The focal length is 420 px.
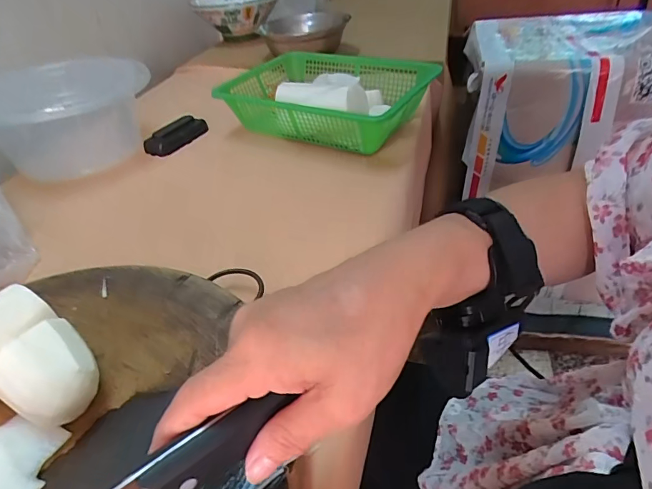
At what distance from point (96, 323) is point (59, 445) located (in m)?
0.10

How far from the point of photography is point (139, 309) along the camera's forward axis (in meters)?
0.35

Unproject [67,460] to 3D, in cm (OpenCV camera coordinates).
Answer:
(-15.8, 13.2, 25.7)

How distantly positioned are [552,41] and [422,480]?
780 mm

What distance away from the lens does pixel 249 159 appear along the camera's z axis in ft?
1.98

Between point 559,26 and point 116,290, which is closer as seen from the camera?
point 116,290

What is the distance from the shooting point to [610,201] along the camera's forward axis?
0.25m

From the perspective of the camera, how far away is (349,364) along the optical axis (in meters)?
0.17

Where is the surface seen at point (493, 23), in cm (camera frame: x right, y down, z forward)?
(34.1, -44.9, 85.6)

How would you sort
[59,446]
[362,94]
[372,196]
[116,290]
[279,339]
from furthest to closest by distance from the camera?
[362,94] → [372,196] → [116,290] → [59,446] → [279,339]

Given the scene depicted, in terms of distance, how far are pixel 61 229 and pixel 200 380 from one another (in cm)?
52.9

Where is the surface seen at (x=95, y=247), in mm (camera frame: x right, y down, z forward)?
(-331, 5, 605)

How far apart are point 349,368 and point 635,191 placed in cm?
20.4

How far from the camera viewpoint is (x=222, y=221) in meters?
0.59

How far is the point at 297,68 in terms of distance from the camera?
0.85 m

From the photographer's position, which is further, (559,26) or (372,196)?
(559,26)

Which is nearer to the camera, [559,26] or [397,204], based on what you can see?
[397,204]

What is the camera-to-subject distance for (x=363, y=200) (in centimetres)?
57.0

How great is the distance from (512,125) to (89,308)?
2.273ft

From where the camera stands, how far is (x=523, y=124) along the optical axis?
0.73 m

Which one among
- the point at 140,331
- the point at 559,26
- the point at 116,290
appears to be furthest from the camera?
the point at 559,26

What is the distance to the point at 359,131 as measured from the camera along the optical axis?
22.16 inches

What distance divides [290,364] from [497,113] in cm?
69.2
